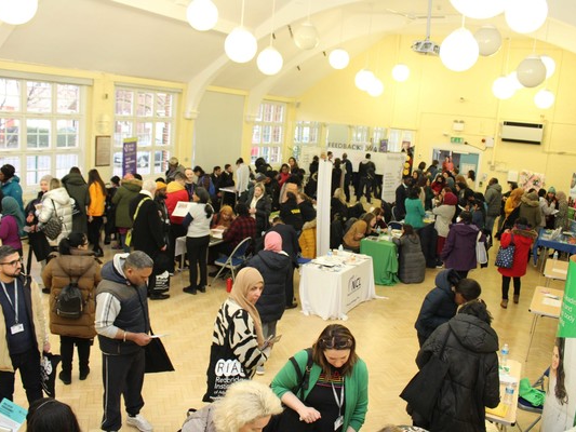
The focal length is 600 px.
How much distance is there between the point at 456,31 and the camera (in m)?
4.31

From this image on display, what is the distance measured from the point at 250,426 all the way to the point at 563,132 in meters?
16.0

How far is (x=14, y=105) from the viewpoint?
10208mm

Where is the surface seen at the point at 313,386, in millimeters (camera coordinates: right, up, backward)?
(133, -874, -3053)

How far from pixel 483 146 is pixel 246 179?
7586 mm

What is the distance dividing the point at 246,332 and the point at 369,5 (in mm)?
11479

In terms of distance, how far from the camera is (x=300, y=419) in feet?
9.78

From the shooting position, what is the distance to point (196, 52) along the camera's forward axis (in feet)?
40.9

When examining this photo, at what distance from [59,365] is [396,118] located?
14705mm

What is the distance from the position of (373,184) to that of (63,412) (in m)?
15.9

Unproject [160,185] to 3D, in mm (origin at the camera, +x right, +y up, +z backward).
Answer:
(-1820, 440, -8536)

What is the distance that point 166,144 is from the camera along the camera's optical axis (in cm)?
1426

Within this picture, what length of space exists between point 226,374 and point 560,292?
16.1 ft

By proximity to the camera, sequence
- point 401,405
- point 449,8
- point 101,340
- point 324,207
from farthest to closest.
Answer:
point 449,8 → point 324,207 → point 401,405 → point 101,340

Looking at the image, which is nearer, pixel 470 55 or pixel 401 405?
pixel 470 55

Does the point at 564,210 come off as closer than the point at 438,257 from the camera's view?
No

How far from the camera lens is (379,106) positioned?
1873cm

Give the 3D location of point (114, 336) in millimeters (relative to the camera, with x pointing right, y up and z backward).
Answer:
(-1150, -797, -3960)

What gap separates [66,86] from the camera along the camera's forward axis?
36.4 feet

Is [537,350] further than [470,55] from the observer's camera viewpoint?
Yes

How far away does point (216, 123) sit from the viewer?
51.1 ft

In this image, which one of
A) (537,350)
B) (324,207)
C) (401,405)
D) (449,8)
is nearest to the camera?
(401,405)

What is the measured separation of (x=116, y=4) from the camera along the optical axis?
370 inches
